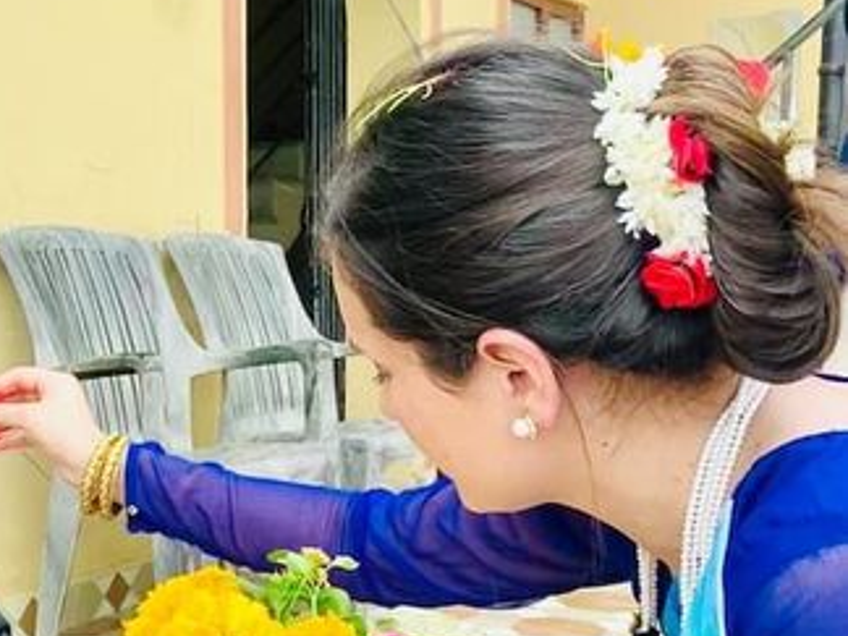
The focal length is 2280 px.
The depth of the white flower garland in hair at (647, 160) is 1.34 meters.
